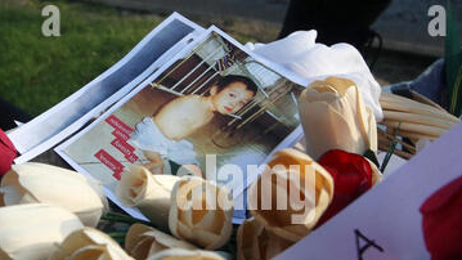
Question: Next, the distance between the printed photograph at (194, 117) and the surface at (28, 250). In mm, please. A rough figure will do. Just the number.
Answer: 188

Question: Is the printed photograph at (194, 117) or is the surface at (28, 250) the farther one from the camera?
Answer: printed photograph at (194, 117)

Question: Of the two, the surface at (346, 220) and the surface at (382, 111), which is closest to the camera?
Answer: surface at (346, 220)

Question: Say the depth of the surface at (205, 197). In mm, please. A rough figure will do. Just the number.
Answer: 445

